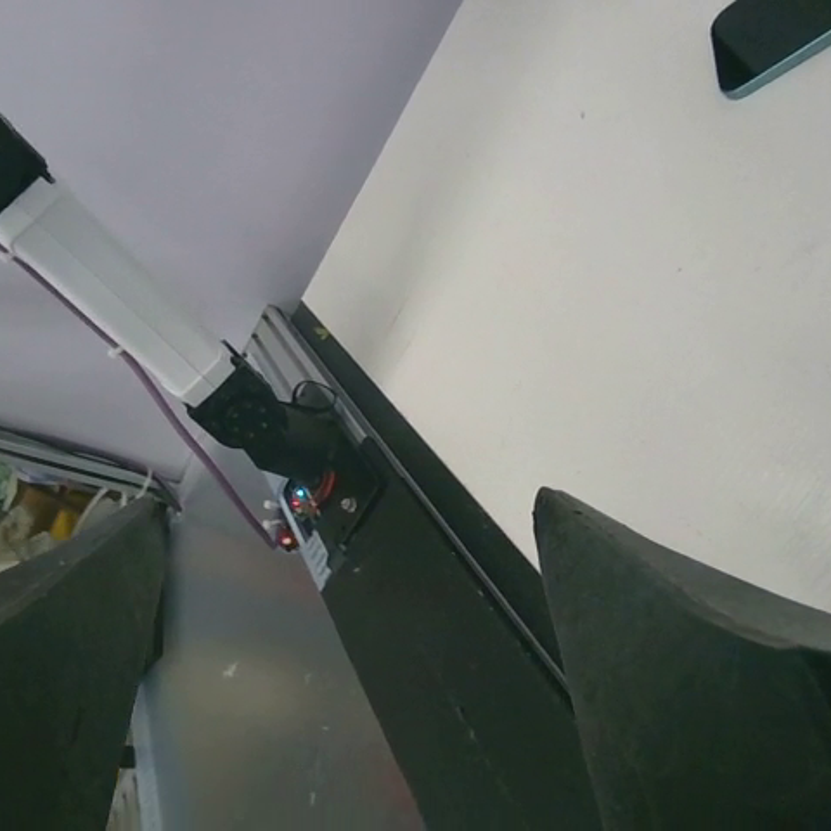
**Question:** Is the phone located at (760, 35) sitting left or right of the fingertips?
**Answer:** right

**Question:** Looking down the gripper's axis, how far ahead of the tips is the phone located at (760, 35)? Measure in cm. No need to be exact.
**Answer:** about 34 cm

